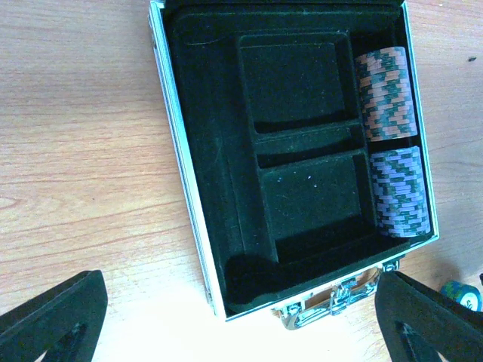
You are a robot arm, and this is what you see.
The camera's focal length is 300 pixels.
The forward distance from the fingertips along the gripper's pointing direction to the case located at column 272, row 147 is 14.4 centimetres.
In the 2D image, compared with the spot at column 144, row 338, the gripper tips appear higher.
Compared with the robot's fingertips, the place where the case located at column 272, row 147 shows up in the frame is higher.
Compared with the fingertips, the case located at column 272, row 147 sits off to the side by 2.4 centimetres to the right.
